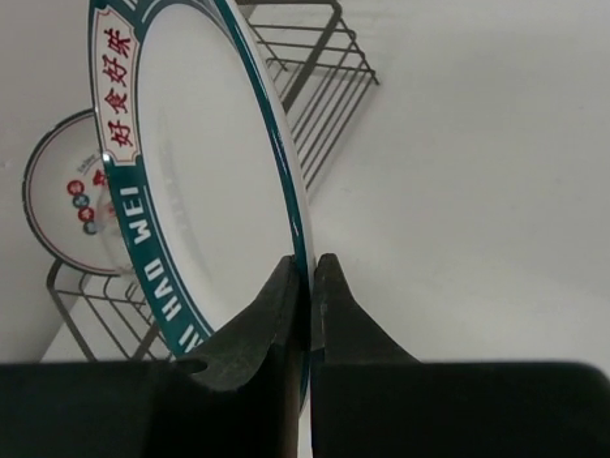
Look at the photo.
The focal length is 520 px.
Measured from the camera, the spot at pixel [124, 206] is 264 millimeters away.
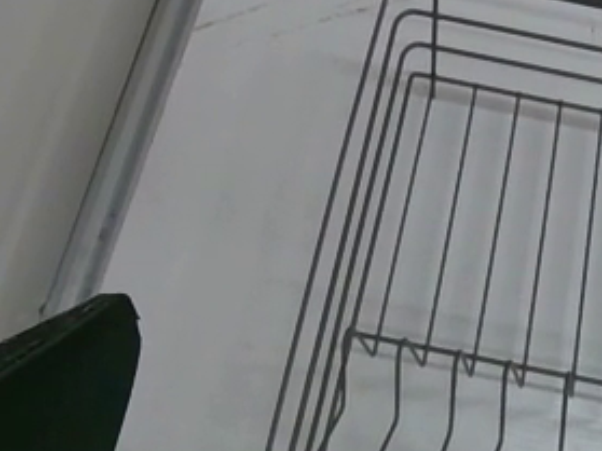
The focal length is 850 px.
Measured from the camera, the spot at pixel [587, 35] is 613 millimeters away.
